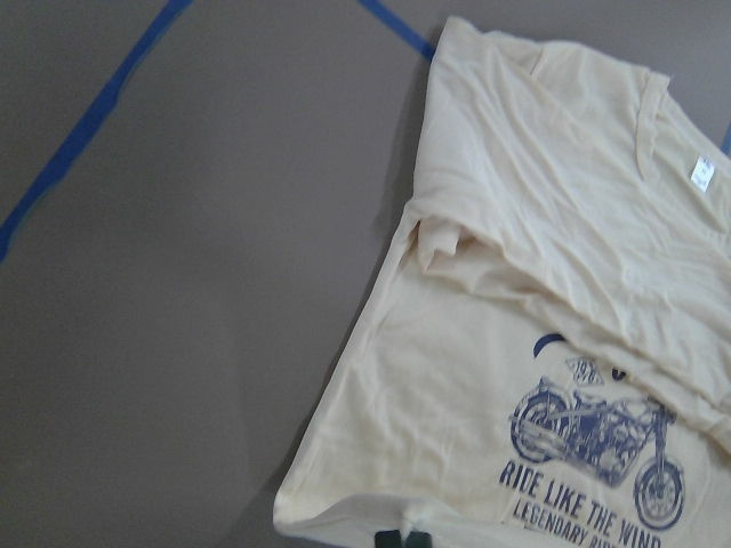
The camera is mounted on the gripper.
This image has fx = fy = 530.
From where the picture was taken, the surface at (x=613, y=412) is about 15.5 inches away.
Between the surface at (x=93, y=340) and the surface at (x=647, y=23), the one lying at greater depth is the surface at (x=647, y=23).
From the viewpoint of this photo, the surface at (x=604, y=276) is 15.6 inches away.
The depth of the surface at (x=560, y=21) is 15.5 inches.
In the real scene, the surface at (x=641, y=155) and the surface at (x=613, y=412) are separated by 7.6 inches, point to point.
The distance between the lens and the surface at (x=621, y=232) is 15.5 inches.
